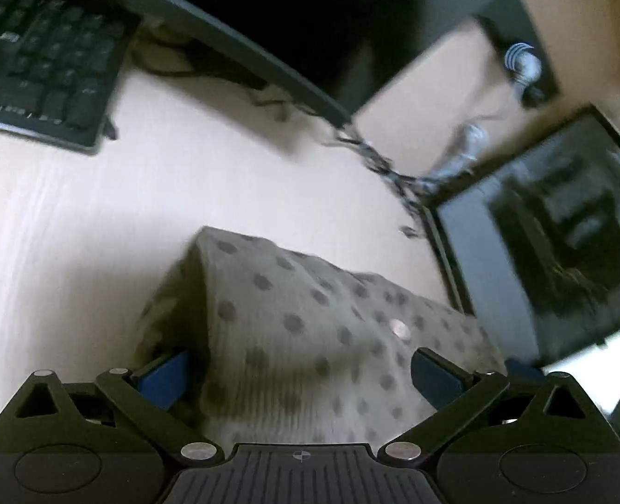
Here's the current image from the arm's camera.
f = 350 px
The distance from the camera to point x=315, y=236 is 35.3 cm.
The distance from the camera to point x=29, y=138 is 16.7 cm.
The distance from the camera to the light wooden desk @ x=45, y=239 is 15.7 cm.
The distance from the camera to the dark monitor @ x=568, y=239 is 42.2 cm.
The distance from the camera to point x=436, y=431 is 6.6 cm.
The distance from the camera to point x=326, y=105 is 28.4 cm.
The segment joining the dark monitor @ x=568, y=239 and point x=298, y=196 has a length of 41.1 cm.
